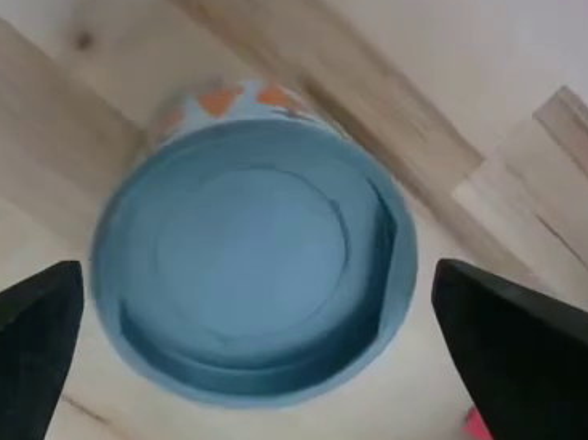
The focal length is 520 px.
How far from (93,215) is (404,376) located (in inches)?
4.73

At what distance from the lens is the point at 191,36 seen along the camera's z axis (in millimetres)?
144

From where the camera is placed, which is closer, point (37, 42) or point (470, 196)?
point (37, 42)

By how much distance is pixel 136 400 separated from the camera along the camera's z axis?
0.189 m

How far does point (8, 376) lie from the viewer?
0.072 metres

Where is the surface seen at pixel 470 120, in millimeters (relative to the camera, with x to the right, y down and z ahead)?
(50, -29, 159)

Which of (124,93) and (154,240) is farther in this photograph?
(124,93)

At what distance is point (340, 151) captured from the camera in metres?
0.103

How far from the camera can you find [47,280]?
0.293 feet

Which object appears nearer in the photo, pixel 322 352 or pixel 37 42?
pixel 322 352

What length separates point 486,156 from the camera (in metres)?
0.163

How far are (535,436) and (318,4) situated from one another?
0.113 m

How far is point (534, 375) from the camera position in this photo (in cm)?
8.6

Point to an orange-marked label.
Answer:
(225, 100)

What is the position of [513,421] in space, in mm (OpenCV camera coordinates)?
(35, 33, 91)

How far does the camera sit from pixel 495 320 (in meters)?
0.094

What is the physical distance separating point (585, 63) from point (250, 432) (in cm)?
16.2

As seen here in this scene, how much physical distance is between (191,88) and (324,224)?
0.217ft
